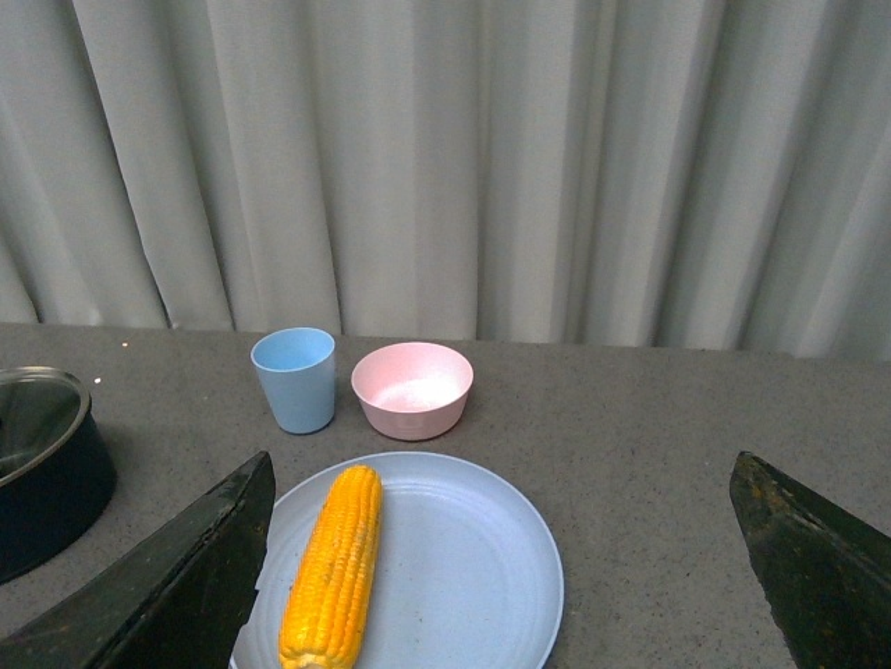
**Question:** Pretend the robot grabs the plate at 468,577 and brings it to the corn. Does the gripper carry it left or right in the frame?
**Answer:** Left

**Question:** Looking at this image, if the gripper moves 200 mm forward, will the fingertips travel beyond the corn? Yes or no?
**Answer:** Yes

